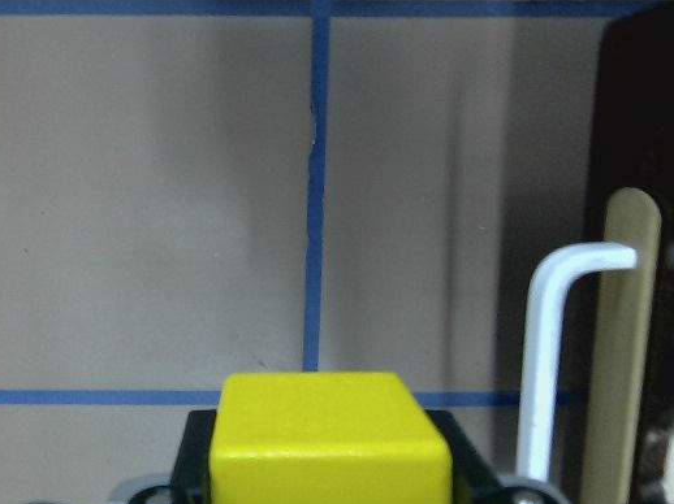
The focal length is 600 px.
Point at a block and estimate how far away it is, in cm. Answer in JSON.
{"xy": [331, 463], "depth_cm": 12.3}
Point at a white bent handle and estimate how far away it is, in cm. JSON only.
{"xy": [567, 264], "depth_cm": 21.3}
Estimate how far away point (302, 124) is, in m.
0.35
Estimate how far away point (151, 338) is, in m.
0.38
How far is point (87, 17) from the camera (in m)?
0.34
